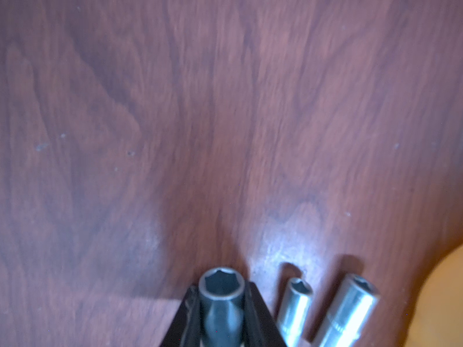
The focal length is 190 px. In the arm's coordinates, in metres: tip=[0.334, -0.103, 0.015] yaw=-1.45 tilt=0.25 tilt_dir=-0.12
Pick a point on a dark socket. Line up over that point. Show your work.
Dark socket: pixel (222, 315)
Going straight down, the gripper lands at: (224, 285)
Offset right in the image ≈ -0.002 m
Offset up in the image ≈ 0.003 m
Image right, in the arm's axes = (cos(yaw), sin(yaw)) = (cos(-1.45), sin(-1.45)) = (0.121, -0.993)
Image up, in the arm's axes = (-sin(yaw), cos(yaw)) = (0.993, 0.121)
Move = offset right * image right + offset up * image up = -0.002 * (0.121, -0.993) + 0.003 * (0.993, 0.121) = (0.003, 0.002) m
Target = tip + move = (0.334, -0.103) + (0.003, 0.002) = (0.337, -0.101) m
Distance to move = sqrt(0.003^2 + 0.002^2) = 0.004 m
Lined up before moving (within 0.02 m)? 0.004 < 0.02, so yes
